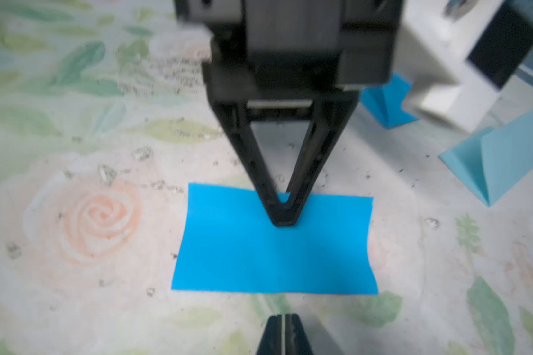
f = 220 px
- Lateral offset, tool tip to the sheet seen at (273, 253)? (Unit: mm) No need to be exact.
- Left: 4 mm.
- What is the depth gap between the gripper fingertips and the sheet seen at (273, 253), along the approach direction only?
A) 41 mm
B) 87 mm
- A)
